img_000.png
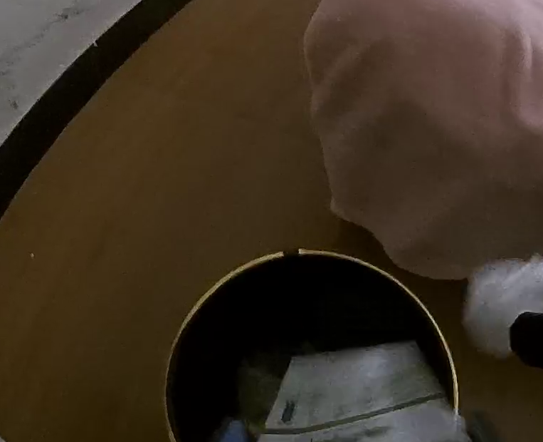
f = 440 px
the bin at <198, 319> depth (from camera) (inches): 13.6
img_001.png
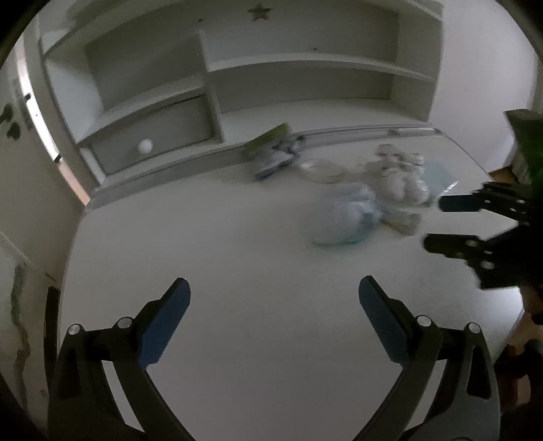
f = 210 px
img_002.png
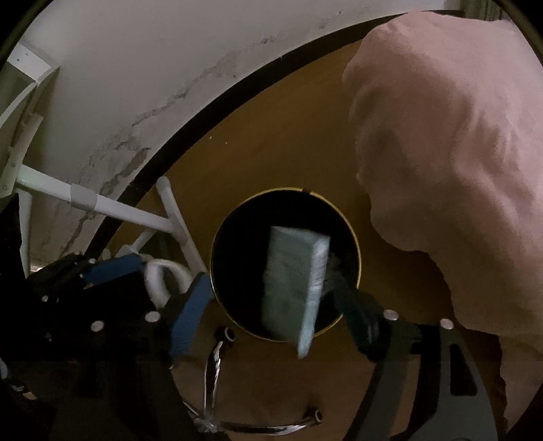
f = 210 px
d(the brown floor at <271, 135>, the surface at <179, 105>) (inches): 13.8
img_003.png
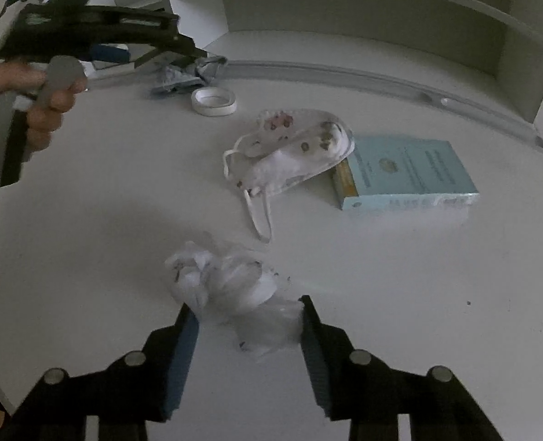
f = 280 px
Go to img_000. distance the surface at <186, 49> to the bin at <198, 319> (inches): 28.0
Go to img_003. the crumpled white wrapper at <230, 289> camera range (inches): 4.2
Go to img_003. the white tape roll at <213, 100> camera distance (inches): 10.3
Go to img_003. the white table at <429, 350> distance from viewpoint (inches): 4.6
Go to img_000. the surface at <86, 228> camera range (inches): 26.4
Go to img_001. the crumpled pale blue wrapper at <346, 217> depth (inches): 7.2
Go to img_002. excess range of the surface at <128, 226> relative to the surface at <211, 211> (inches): 5.1
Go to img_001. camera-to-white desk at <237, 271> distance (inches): 7.3
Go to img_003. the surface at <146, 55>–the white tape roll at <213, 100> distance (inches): 3.5
